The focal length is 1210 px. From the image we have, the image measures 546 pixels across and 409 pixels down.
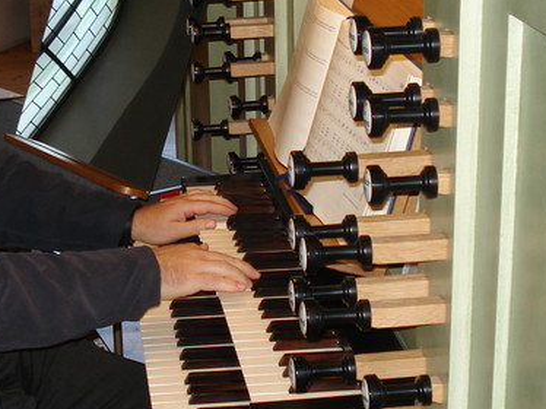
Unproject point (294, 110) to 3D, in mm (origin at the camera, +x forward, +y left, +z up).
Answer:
(2239, -39, 174)

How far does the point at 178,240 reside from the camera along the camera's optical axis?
2.45m

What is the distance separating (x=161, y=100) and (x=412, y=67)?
1160 mm

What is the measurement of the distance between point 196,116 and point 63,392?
199cm

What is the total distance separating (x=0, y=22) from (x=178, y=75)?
604 cm

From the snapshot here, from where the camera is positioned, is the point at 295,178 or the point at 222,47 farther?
the point at 222,47

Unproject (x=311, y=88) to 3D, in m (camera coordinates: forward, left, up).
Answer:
(2.18, -0.07, 0.21)

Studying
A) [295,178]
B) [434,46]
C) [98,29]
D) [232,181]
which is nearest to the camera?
[434,46]

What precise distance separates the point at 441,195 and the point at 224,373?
64 centimetres

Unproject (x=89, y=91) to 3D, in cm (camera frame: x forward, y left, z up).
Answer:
(310, 47, 29)

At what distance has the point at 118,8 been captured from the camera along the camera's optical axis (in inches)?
122

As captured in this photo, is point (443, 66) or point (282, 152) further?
point (282, 152)

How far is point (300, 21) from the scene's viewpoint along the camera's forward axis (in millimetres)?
2544

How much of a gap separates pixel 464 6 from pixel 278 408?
68 cm

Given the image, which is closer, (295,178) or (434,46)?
(434,46)

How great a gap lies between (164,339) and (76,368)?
484 mm

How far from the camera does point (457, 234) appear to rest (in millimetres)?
1378

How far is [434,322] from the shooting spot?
144 cm

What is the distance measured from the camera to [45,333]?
191 cm

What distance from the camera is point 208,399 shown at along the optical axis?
1843 millimetres

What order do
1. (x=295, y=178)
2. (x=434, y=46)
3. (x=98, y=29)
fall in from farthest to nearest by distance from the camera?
(x=98, y=29) > (x=295, y=178) > (x=434, y=46)

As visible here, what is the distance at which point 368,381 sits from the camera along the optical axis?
1.51m

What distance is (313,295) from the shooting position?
158 cm
